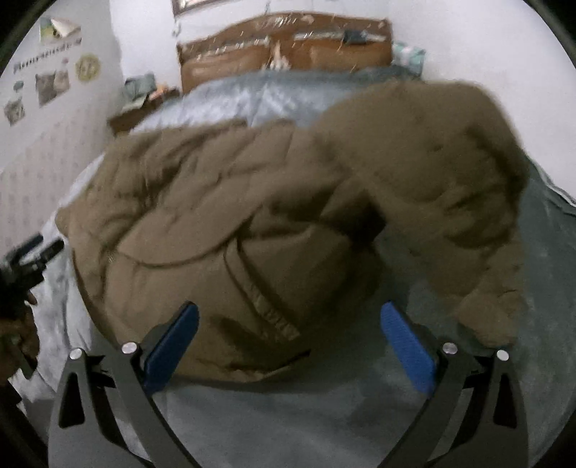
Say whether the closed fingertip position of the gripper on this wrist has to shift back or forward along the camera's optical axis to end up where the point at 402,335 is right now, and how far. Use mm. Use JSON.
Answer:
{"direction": "back", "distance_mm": 40}

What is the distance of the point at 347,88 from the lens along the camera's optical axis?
86.1 cm

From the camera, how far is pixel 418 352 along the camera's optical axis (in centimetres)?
7.2

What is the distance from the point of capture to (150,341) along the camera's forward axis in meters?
0.07

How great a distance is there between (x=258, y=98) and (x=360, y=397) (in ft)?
3.47

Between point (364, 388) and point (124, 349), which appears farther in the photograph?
point (364, 388)

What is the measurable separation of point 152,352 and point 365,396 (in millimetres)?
167

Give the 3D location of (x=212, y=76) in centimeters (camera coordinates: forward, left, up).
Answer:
(131.5, 59.8, 125.0)

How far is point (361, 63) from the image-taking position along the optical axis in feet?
3.67

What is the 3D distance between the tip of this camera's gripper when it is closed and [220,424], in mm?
132

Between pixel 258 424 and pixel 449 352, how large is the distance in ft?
0.51

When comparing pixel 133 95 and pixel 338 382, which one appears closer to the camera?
pixel 338 382

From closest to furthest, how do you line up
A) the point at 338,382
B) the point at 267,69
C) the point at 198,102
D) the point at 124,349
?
1. the point at 124,349
2. the point at 338,382
3. the point at 198,102
4. the point at 267,69

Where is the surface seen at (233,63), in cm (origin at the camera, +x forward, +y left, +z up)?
(126.1, 42.9, 131.7)

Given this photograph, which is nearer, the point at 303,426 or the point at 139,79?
the point at 303,426

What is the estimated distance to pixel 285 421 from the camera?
0.14m

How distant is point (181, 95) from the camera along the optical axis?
148.7 cm

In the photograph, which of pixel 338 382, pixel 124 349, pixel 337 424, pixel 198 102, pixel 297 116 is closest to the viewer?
pixel 124 349

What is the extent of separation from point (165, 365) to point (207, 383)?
0.12m

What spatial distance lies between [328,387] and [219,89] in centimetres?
146.8

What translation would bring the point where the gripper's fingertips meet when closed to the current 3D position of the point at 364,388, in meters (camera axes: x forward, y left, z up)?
(0.021, -0.062, -0.091)

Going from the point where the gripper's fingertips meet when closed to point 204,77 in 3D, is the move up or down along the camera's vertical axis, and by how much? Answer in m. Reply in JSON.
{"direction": "up", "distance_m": 1.304}

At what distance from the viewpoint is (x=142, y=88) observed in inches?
53.75

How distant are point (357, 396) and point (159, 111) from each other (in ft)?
5.48

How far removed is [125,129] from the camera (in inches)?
56.11

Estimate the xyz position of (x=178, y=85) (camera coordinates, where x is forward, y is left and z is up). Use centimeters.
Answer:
(144.7, 98.4, 135.5)

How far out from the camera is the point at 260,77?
1.14 m
